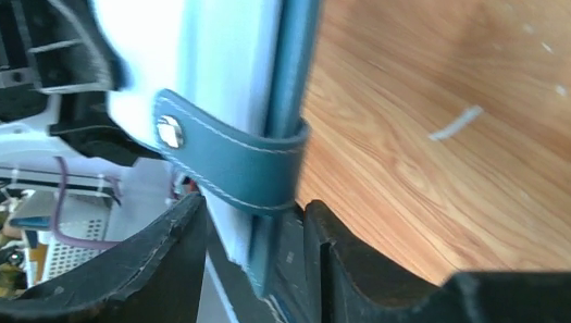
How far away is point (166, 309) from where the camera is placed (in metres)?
0.09

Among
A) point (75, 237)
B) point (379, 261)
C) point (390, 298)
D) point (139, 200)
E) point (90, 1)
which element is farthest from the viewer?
point (75, 237)

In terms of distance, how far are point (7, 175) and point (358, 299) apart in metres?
0.84

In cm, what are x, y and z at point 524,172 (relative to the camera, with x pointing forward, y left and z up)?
(20.9, -10.6, -0.5)

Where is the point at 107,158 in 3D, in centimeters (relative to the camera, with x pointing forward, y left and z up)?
(47.2, 18.3, 0.3)

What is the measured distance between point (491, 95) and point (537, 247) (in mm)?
74

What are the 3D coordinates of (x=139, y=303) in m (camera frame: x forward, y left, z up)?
(0.074, 0.023, -0.023)

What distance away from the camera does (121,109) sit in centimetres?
21.7

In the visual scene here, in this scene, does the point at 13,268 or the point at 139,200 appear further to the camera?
the point at 13,268

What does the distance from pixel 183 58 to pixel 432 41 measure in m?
0.16

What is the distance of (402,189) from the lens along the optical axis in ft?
0.88

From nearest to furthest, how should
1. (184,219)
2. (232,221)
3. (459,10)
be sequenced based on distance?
(184,219) < (232,221) < (459,10)

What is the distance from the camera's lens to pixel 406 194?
267 millimetres

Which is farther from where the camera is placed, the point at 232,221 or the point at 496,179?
the point at 496,179

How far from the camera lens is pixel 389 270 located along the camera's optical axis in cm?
8.6

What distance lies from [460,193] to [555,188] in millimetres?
46

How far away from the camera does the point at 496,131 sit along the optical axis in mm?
223

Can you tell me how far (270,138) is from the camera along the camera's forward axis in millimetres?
130

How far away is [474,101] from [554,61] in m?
0.04

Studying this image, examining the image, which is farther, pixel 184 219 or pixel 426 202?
pixel 426 202

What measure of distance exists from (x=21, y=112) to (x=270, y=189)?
0.34 meters

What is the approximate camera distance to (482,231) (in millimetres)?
223

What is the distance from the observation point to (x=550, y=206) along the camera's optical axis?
0.647 feet
